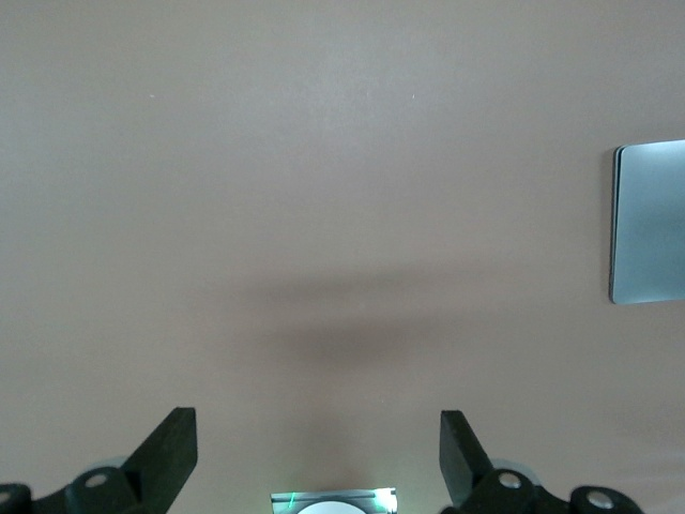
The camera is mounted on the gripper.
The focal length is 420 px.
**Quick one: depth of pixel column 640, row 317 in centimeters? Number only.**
56.9

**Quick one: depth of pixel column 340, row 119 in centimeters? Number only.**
52.0

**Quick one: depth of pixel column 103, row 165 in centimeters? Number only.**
53.6

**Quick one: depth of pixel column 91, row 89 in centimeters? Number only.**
51.7

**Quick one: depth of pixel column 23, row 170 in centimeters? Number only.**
53.9

